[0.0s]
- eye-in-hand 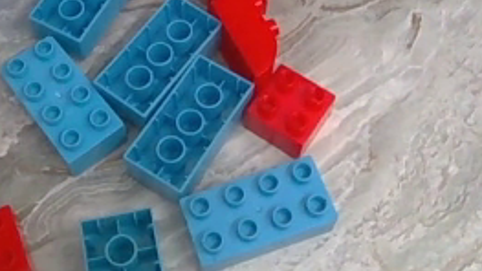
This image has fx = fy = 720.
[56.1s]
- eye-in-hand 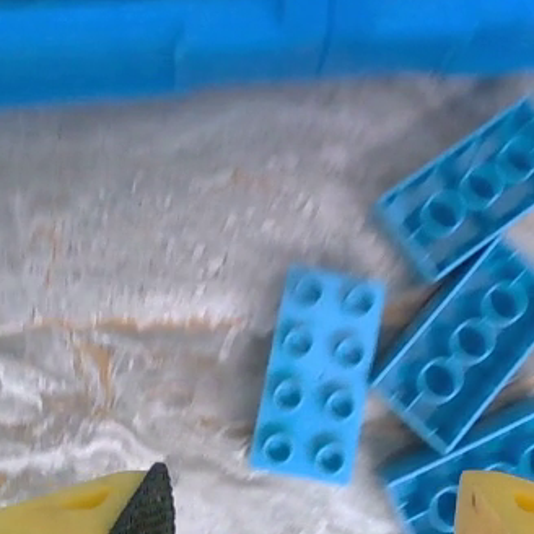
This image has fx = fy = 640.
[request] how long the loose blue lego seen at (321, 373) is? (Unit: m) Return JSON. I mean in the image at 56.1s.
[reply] {"answer_m": 0.06}
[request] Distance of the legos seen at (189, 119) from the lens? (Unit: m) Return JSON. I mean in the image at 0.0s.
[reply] {"answer_m": 0.34}
